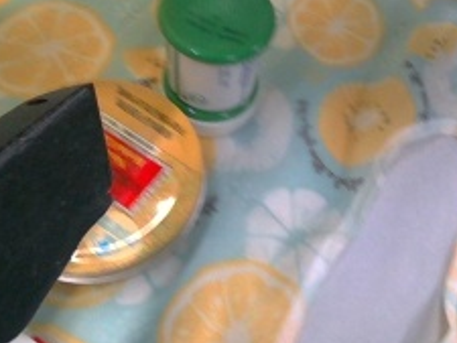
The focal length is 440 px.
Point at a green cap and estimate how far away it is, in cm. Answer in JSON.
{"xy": [214, 51], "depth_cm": 14.7}
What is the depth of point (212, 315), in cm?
15.5
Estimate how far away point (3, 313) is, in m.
0.061
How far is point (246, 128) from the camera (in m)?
0.193
